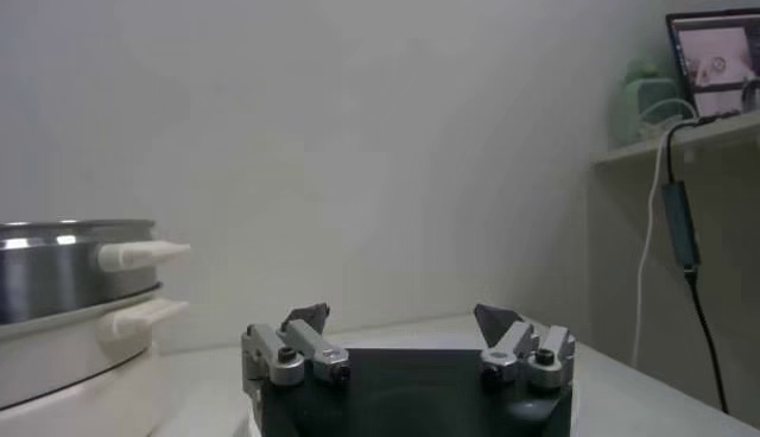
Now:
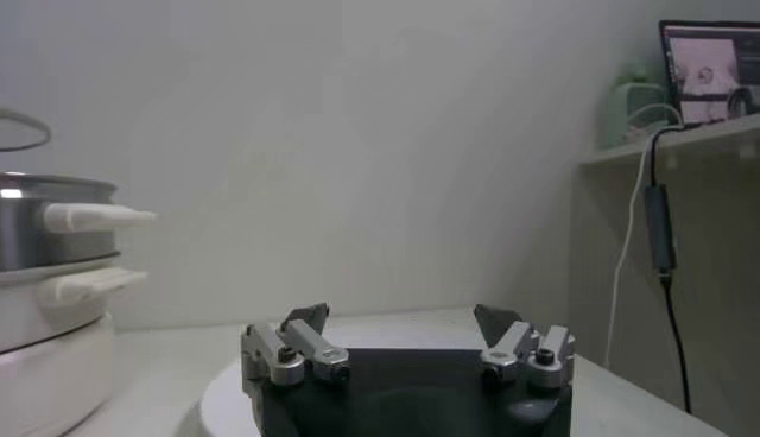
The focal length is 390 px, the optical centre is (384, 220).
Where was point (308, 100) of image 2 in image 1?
[323, 121]
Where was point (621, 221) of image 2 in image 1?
[641, 217]
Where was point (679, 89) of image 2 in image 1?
[692, 82]
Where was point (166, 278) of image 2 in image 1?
[199, 301]
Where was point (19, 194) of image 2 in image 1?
[73, 239]
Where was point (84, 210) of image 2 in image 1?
[133, 249]
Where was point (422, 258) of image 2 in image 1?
[443, 267]
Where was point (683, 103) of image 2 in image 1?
[697, 96]
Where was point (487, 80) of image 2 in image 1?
[496, 88]
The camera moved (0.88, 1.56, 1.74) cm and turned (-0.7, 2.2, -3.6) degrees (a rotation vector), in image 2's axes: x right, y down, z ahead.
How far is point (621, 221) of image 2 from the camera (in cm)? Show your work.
In image 1: (641, 217)
Lens distortion: small
With the camera's turn undone = (641, 217) rotated by (0.7, -2.2, 3.6) degrees = (620, 228)
Shift in y = 228 - 221 = 7 px, too small to triangulate
Depth by eye: about 83.9 cm
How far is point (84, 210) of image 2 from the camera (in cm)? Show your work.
In image 1: (133, 249)
Lens distortion: small
With the camera's turn undone = (133, 249) rotated by (0.7, -2.2, 3.6) degrees = (110, 228)
Shift in x = 110 - 84 = 26 px
Pixels from centre = 110 - 384 = -274 px
Depth = (focal length * move right - pixels from centre * move ahead) / shift = (390 * 0.88 - (-274) * 1.74) / 26 = (343.2 - (-476.76)) / 26 = 819.96 / 26 = 31.5 cm
